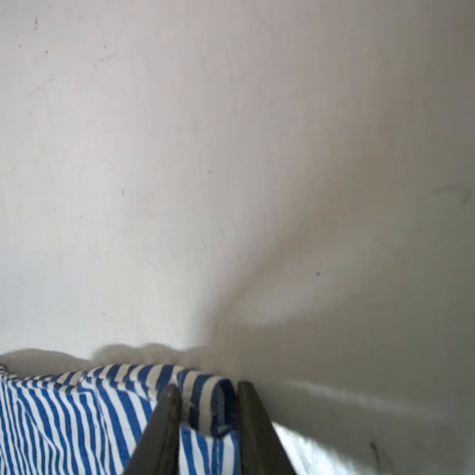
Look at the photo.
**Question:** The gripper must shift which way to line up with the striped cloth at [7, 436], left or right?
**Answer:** left

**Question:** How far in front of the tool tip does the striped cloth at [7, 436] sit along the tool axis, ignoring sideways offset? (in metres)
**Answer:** 0.055 metres

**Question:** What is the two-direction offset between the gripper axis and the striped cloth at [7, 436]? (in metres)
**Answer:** 0.132 metres left / 0.111 metres down

